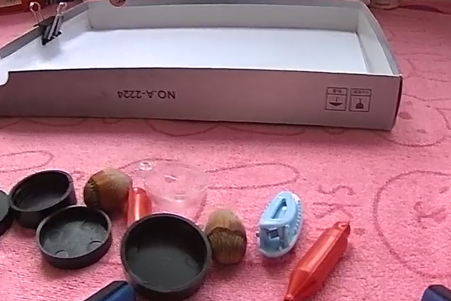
To move the binder clip away from the middle of the image, do I slide it right or left?
Answer:
left
Hauling the hazelnut over to the binder clip, which side of the hazelnut is the trailing side, right or left?
Answer:
right
If this photo were converted to a disparity image with closer points shown lighter, which would be darker, the hazelnut or the binder clip?
Answer:
the binder clip
Comparing closeness to the camera, which of these claims is a mistake: the hazelnut is nearer or the binder clip is nearer?
Answer:
the binder clip is nearer
Pushing a blind up over this picture from the bottom, which disappears first: the binder clip or the hazelnut?
Answer:
the hazelnut
